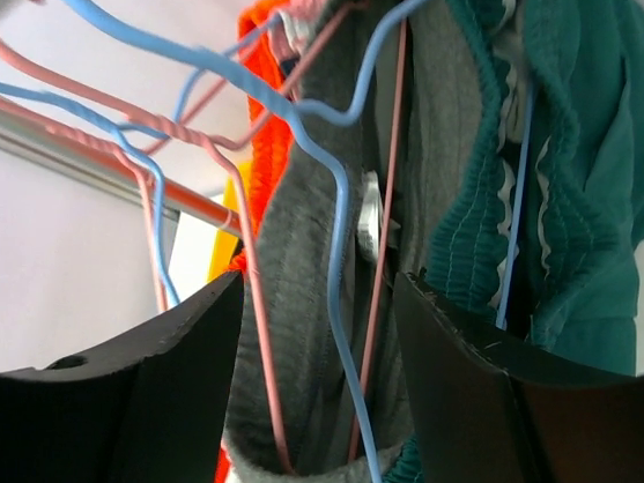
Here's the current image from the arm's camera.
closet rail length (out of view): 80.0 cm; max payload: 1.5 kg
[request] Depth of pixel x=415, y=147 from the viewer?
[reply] Approximately 24.8 centimeters.
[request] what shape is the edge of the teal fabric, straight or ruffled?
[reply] The teal fabric's edge is gathered into wavy ruffles.
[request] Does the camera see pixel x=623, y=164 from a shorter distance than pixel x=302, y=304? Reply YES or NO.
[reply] NO.
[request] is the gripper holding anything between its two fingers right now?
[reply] No, the fingers are open and nothing looks gripped between them.
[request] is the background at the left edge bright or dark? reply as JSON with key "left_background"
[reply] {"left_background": "bright"}
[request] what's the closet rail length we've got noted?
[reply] 80.0 cm
